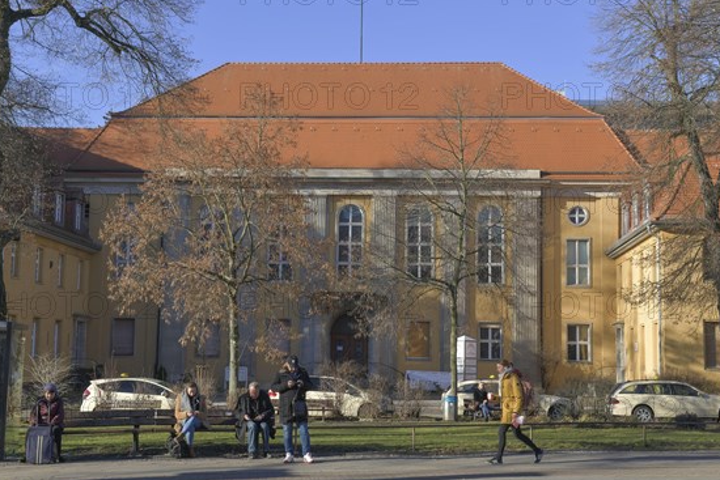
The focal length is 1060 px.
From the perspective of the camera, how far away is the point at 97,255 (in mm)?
47967

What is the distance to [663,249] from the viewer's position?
27.6 meters

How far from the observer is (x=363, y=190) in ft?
152

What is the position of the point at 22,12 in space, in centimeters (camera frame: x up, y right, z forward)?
(418, -619, 1946)

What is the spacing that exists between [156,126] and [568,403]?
1393cm

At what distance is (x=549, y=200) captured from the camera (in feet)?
152

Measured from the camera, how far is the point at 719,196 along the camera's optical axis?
86.4 ft

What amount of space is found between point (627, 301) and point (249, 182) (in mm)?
11081

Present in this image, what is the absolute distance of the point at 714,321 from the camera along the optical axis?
1504 inches

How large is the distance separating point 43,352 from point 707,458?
97.7 ft

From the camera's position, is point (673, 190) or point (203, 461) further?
point (673, 190)

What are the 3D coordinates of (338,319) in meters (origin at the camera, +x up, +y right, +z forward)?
(-3.59, -0.97, 47.58)

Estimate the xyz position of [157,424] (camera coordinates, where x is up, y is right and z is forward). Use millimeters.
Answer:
(-3368, -3690, 19335)

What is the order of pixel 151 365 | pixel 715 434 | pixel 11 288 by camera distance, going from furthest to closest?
pixel 151 365, pixel 11 288, pixel 715 434

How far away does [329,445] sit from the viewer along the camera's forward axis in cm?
1955

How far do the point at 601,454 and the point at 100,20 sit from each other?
1236cm

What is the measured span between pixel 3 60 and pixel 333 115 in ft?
102

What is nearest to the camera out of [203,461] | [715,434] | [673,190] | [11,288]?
[203,461]

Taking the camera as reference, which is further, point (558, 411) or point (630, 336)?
point (630, 336)

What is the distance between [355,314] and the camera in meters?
43.6

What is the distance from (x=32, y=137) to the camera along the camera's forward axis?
19.6 m

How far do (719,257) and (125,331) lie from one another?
2889 cm

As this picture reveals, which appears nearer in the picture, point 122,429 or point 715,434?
point 122,429
